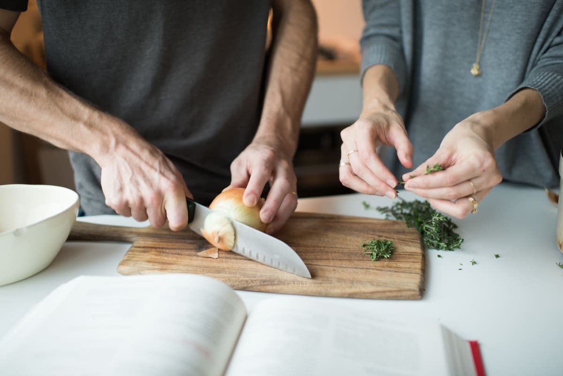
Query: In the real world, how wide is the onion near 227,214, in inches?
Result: 2.9
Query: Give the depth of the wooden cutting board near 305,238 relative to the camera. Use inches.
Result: 34.4
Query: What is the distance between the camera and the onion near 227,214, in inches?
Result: 33.1
